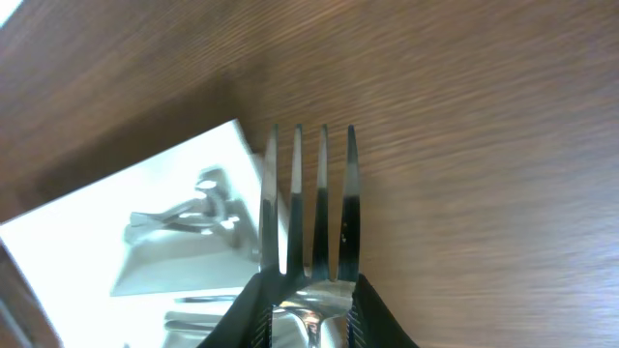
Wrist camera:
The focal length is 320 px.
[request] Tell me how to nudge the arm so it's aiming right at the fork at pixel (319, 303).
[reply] 0.4 centimetres right, then 0.1 centimetres down
